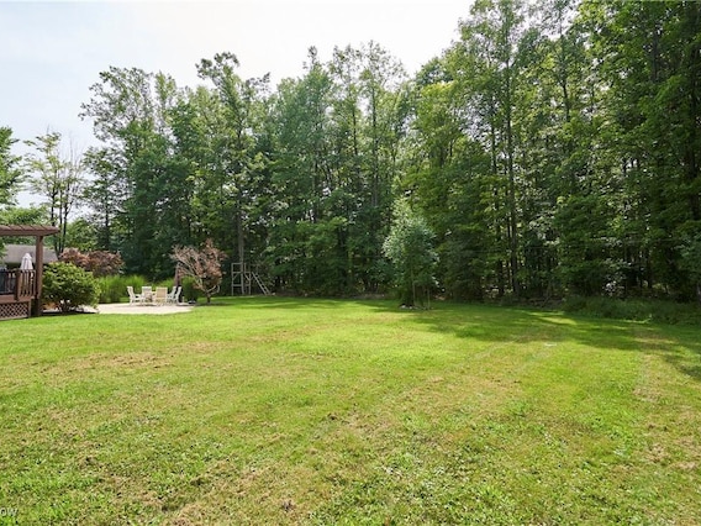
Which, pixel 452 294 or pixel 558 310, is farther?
pixel 452 294

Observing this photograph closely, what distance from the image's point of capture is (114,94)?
28821mm

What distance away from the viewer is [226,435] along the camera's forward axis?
119 inches

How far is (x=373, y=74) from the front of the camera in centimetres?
2330

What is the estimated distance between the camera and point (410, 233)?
45.2ft

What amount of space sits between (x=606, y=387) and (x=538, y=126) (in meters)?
16.6

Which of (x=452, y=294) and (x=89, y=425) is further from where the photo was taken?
(x=452, y=294)

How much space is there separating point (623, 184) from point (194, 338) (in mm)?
15218

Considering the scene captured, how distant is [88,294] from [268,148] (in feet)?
59.5

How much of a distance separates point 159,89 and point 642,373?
118 feet

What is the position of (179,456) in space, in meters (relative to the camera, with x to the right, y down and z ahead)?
(-1.29, 1.46, 2.70)

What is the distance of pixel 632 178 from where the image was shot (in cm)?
1256

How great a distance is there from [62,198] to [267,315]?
91.1 feet

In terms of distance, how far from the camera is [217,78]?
23.9m

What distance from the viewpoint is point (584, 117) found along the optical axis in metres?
15.7

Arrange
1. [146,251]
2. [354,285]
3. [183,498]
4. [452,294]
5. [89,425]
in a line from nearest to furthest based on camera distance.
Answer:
[183,498] < [89,425] < [452,294] < [354,285] < [146,251]

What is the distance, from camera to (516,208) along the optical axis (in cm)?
1697

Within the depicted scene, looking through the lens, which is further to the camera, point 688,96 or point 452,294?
point 452,294

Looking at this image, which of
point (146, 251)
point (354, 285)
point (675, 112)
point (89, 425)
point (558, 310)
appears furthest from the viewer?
point (146, 251)

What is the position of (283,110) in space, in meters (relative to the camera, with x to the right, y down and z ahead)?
(-4.71, -10.62, 25.11)

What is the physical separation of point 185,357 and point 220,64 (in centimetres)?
2420

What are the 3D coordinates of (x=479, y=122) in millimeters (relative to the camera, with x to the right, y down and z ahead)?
(6683, -7275, 18904)

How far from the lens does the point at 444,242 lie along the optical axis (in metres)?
19.0
